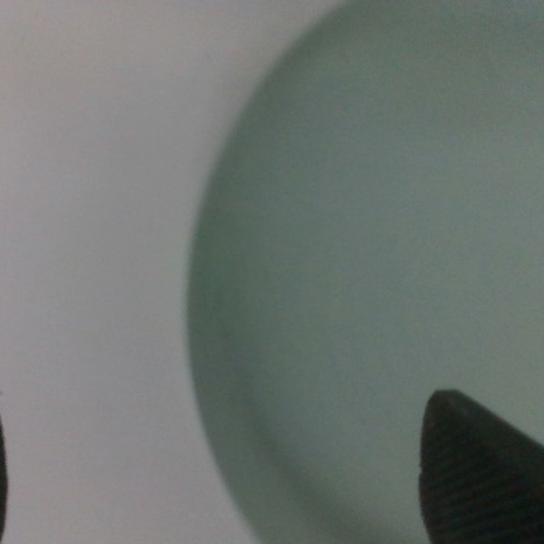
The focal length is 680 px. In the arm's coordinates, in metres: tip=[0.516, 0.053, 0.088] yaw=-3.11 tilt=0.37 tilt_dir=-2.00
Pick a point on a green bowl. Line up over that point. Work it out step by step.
Green bowl: at (446, 227)
Where the gripper would land: (164, 379)
Error right in the image ≈ 0.080 m
Error up in the image ≈ 0.039 m
Image right, in the arm's axes = (cos(yaw), sin(yaw)) = (cos(-3.11), sin(-3.11)) = (-1.000, -0.032)
Image up, in the arm's axes = (-sin(yaw), cos(yaw)) = (0.032, -1.000)
Move = error right × image right + error up × image up = 0.080 × (-1.000, -0.032) + 0.039 × (0.032, -1.000) = (-0.079, -0.042) m
New position = tip + move = (0.516, 0.053) + (-0.079, -0.042) = (0.437, 0.011) m
Distance to move = √((-0.079)² + (-0.042)²) = 0.089 m
Already lined up (within 0.02 m)? 0.089 ≥ 0.02, so no
